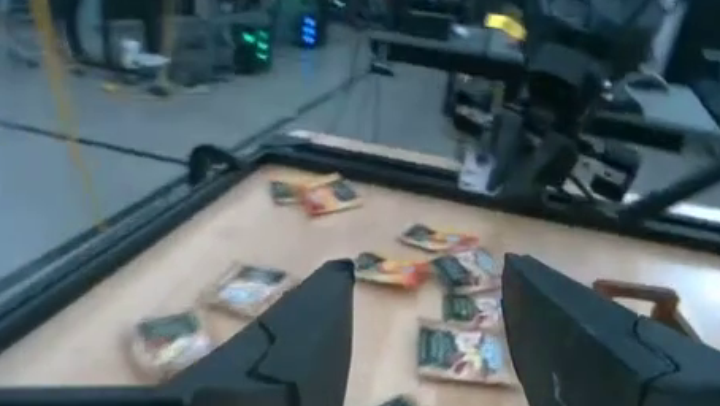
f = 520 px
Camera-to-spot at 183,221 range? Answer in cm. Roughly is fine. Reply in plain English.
The spot at 183,221 sits 57 centimetres from the camera.
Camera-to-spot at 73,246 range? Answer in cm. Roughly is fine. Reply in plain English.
The spot at 73,246 sits 201 centimetres from the camera.
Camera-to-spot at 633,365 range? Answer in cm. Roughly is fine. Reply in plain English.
The spot at 633,365 sits 6 centimetres from the camera.
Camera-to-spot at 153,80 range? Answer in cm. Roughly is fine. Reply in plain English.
The spot at 153,80 sits 420 centimetres from the camera.
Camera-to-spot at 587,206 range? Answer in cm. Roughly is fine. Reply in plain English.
The spot at 587,206 sits 68 centimetres from the camera.
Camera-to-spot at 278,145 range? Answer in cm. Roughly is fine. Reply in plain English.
The spot at 278,145 sits 77 centimetres from the camera.
